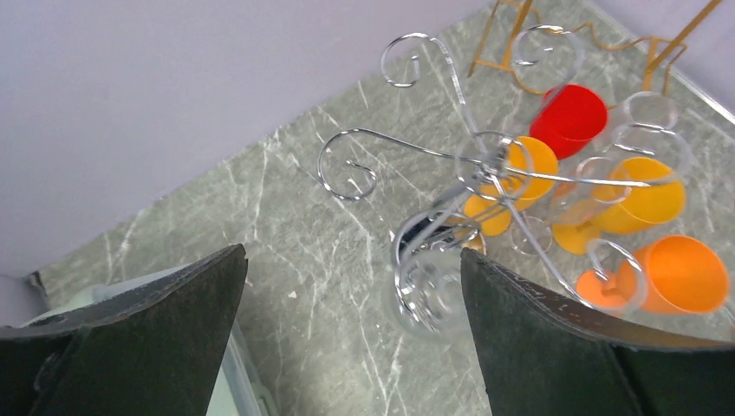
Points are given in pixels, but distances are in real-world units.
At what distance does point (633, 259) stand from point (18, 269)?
87.0 cm

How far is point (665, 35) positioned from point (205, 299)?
36.73 inches

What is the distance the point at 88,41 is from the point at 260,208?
31.1cm

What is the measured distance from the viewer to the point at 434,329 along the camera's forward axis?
541 mm

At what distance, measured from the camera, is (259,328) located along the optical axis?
21.80 inches

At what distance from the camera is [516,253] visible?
57.8cm

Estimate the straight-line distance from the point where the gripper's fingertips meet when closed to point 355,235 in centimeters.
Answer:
44.9

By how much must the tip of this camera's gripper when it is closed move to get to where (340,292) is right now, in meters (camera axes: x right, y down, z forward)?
(-0.034, 0.107, 0.419)

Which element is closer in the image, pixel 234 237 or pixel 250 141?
pixel 234 237

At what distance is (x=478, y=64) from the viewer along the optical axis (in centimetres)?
70.3

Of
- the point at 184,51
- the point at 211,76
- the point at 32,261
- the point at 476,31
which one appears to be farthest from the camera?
the point at 476,31

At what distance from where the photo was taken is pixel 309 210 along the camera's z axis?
0.616 meters

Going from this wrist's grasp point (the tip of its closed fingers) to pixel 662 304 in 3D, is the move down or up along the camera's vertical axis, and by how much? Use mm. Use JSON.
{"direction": "down", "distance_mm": 85}

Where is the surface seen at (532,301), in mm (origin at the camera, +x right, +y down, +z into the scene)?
(40, 22, 90)

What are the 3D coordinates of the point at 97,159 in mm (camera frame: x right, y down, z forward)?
(-373, -71, 514)

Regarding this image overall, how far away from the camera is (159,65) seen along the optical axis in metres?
0.462

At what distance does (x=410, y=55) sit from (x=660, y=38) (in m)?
0.441

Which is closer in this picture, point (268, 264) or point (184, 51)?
point (184, 51)

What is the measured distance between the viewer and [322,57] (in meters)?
0.613

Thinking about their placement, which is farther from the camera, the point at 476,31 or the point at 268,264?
the point at 476,31

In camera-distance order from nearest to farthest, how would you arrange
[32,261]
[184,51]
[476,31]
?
1. [184,51]
2. [32,261]
3. [476,31]

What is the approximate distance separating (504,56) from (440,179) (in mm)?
289

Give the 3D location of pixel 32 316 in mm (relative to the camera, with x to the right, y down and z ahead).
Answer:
(-517, 165, 573)

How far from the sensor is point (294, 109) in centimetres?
66.7

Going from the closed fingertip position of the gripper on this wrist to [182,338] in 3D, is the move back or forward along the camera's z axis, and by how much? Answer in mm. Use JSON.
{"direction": "back", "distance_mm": 51}

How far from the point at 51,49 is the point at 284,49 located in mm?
277

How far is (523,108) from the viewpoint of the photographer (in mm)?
667
